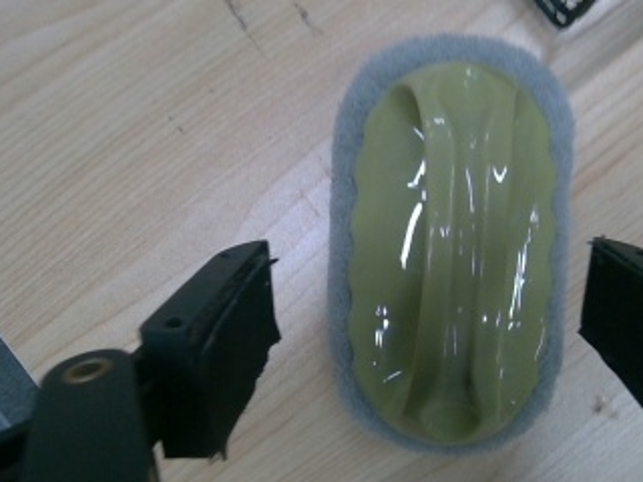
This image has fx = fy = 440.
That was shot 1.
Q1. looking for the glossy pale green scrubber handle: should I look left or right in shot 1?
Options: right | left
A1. right

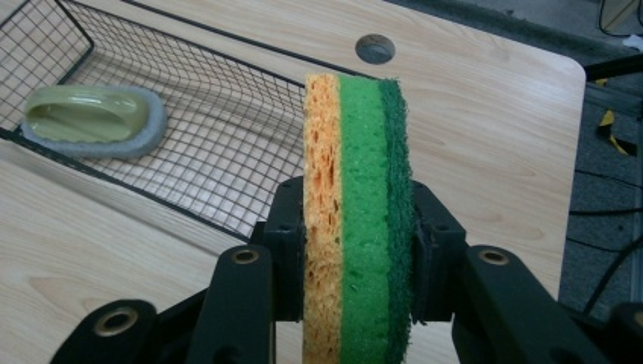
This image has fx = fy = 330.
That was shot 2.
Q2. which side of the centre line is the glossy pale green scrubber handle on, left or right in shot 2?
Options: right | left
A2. left

